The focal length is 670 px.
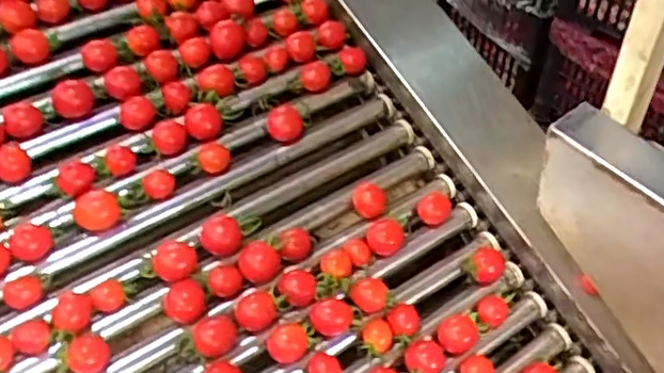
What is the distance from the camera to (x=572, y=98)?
57.93 inches

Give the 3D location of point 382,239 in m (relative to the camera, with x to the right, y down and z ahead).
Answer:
(0.040, 0.042, 0.533)

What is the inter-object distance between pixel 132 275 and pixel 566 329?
0.351 metres

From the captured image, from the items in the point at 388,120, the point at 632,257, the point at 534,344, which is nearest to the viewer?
the point at 632,257

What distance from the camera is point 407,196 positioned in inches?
22.63

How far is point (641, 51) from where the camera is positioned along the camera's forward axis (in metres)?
0.505

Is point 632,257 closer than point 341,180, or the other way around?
point 632,257

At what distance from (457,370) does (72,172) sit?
32.9 cm

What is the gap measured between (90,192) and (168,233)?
65mm

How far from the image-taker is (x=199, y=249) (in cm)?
50.7

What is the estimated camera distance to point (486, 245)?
57.4 cm

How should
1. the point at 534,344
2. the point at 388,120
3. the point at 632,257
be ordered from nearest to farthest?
the point at 632,257, the point at 534,344, the point at 388,120

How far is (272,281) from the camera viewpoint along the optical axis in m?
0.507

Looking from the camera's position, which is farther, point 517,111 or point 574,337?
point 517,111

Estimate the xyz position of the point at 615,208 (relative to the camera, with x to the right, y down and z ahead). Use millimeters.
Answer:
(197, 15, 467)

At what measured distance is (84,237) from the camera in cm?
49.6

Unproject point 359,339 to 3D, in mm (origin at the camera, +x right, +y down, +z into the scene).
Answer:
(20, 114, 501)

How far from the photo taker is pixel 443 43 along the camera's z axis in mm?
658

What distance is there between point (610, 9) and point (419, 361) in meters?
1.144

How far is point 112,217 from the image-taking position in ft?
1.593

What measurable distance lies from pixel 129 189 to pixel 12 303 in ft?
0.377

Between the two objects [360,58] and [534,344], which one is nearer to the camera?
[534,344]

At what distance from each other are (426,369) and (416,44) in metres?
0.315
